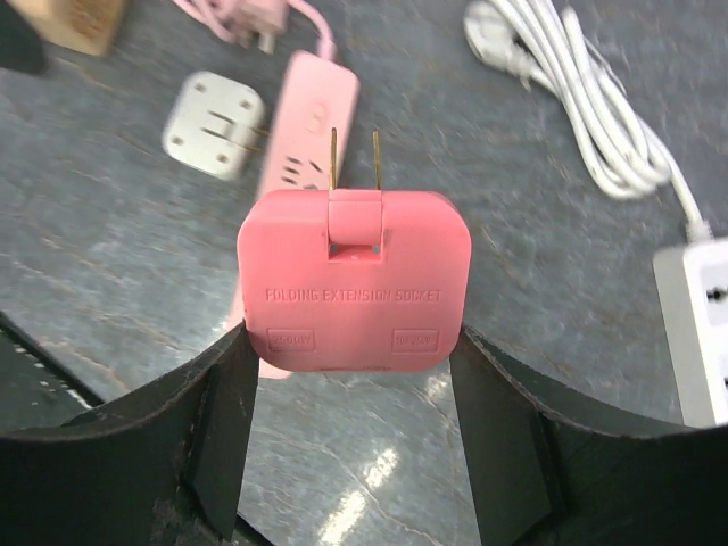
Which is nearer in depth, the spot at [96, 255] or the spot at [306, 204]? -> spot at [306, 204]
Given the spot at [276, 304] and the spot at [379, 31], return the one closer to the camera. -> spot at [276, 304]
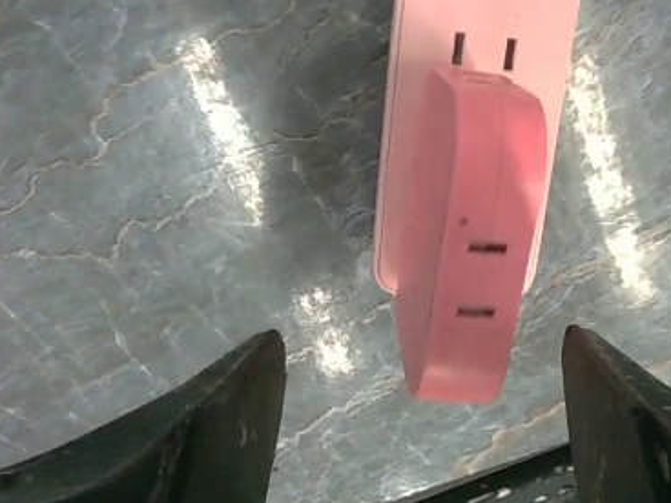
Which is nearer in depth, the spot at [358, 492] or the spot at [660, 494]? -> spot at [660, 494]
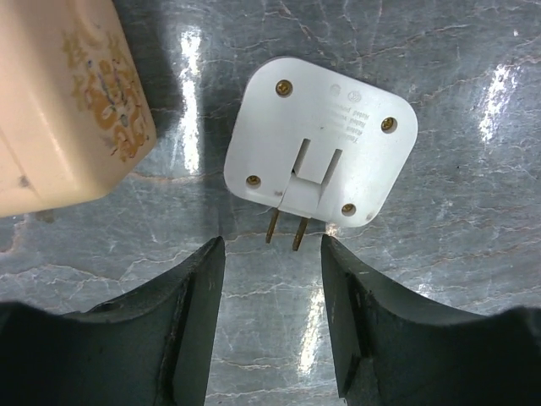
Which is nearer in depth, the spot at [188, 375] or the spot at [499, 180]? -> spot at [188, 375]
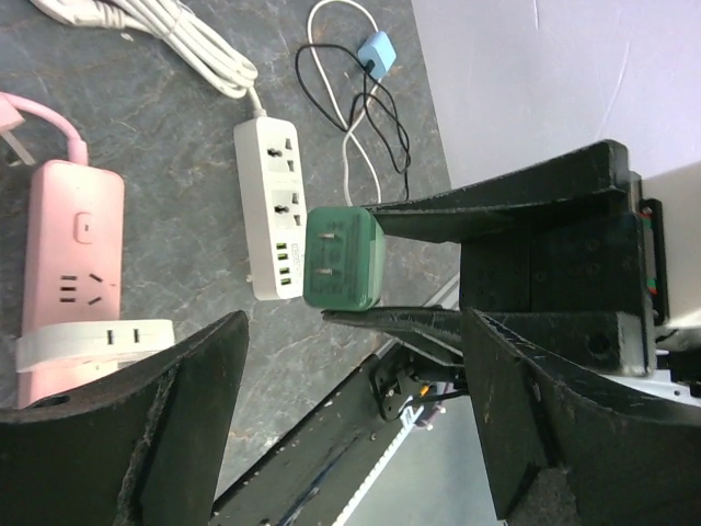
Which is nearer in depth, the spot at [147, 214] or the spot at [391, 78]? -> spot at [147, 214]
